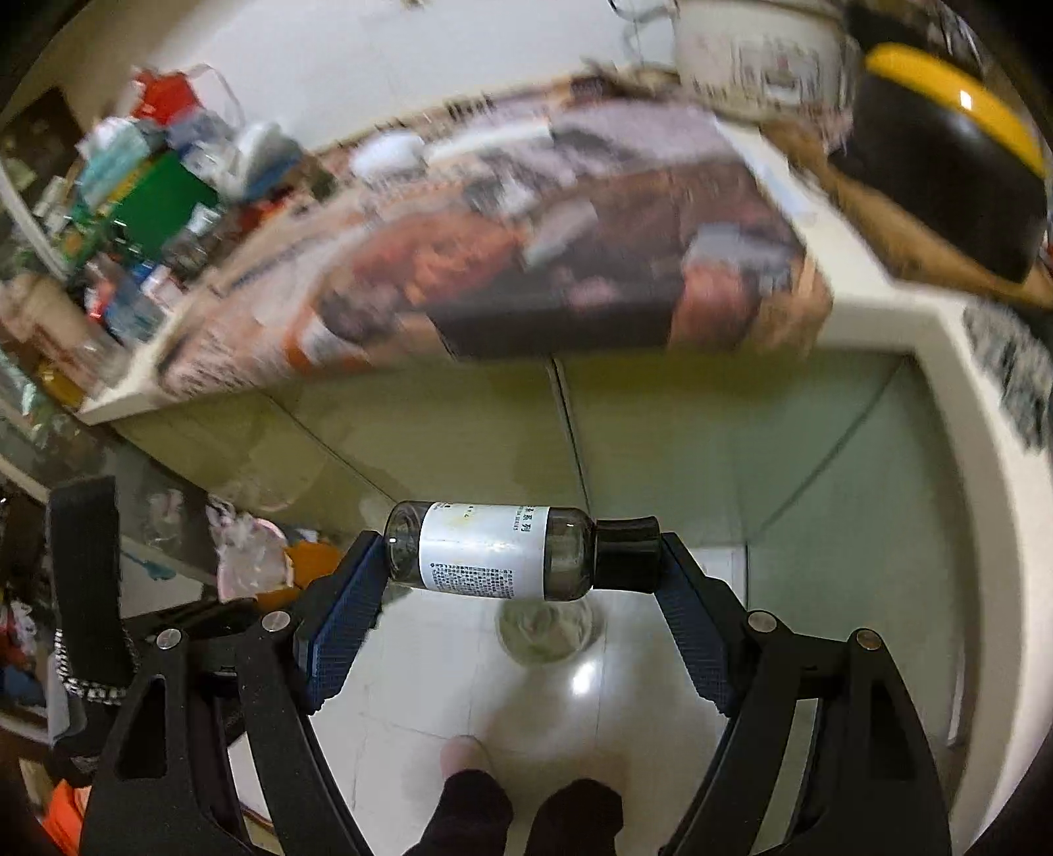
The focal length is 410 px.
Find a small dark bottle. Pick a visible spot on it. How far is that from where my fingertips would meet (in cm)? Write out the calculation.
Where the fingertips would meet: at (516, 547), depth ~ 12.9 cm
Small dark bottle: at (484, 551), depth ~ 9.9 cm
Forward = object depth - fingertip depth = 9.9 - 12.9 = -3.0 cm
Right of the fingertips ~ -0.8 cm
Down from the fingertips ~ -0.7 cm
Total distance = sqrt(forward**2 + right**2 + down**2) = sqrt((-3.0)**2 + (-0.8)**2 + (-0.7)**2) = 3.2 cm
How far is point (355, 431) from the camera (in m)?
0.453
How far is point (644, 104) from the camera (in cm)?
41.9
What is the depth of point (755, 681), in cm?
5.3
